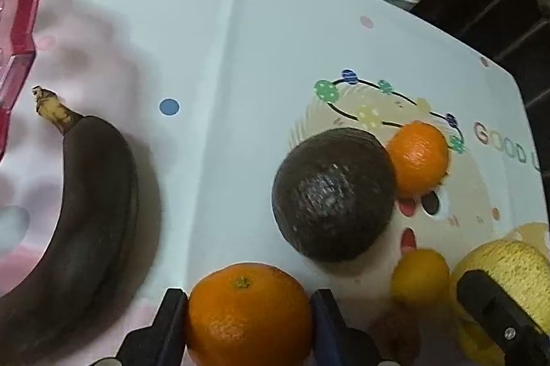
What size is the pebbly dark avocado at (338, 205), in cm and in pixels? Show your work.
Actual span ≈ 5.7 cm
Endpoints: (312, 135), (358, 257)
Span in pixels = √((358 − 312)² + (257 − 135)²) = 130 px
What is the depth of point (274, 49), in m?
0.222
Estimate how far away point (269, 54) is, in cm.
21.9
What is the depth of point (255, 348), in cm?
10.1
